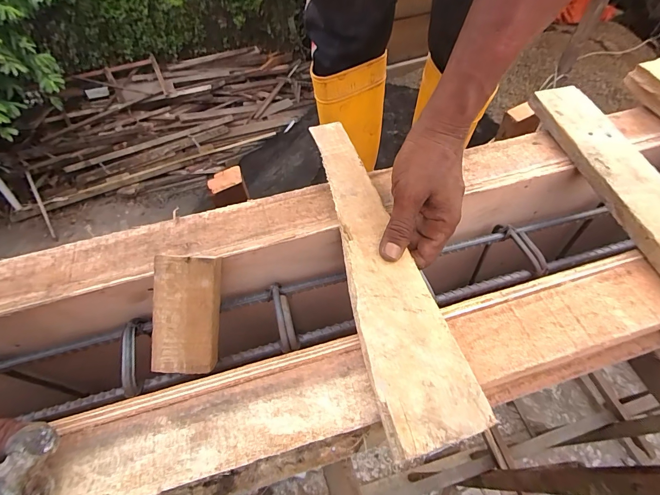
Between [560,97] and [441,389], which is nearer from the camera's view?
[441,389]

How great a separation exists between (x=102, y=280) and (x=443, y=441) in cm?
31.5

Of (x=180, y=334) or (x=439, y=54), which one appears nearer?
(x=180, y=334)

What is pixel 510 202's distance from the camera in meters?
0.405

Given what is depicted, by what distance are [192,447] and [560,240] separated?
55.5cm

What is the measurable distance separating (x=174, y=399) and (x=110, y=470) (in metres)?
0.056

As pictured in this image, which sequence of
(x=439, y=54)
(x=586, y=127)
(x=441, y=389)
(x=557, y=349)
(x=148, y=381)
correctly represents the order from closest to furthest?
(x=441, y=389)
(x=557, y=349)
(x=148, y=381)
(x=586, y=127)
(x=439, y=54)

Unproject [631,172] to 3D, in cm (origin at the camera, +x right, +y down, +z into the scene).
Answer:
(30.7, -7.6, 34.7)

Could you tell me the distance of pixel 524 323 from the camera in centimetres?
28.8

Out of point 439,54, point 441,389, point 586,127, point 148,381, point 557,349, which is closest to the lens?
point 441,389

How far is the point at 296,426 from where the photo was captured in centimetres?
24.9

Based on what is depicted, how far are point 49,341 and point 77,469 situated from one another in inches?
6.76

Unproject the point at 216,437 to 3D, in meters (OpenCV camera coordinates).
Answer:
(-0.082, 0.137, 0.246)

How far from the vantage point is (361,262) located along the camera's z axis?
302 mm

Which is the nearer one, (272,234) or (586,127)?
(272,234)

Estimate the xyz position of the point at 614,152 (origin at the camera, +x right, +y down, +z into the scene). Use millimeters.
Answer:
(304, -102, 365)

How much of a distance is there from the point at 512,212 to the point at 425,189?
0.206m

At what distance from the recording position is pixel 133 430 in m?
0.248

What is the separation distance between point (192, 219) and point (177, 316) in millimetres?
110

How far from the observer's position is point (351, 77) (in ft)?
1.570

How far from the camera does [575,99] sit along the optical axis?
0.414 meters

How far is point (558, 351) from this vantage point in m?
0.272

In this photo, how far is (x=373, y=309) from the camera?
27.6cm
